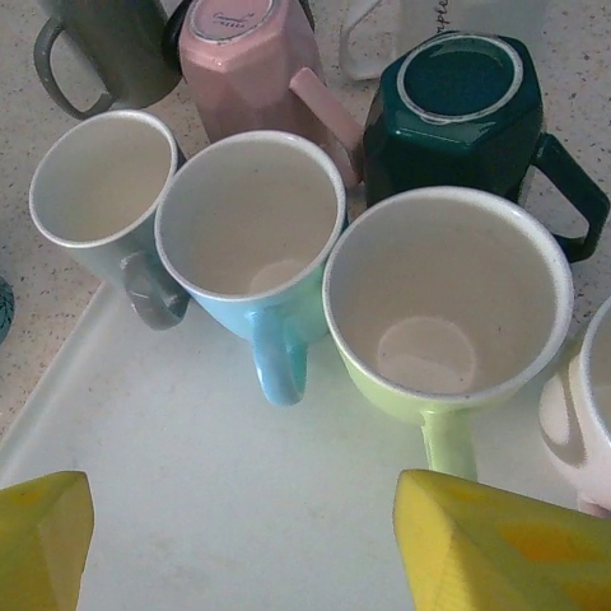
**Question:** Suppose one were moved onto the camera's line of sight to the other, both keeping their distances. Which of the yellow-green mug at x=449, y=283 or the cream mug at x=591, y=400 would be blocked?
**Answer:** the yellow-green mug

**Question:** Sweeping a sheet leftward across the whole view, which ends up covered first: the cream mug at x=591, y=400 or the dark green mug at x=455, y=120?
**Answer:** the cream mug

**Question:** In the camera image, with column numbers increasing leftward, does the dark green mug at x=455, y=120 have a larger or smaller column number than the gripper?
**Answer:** smaller

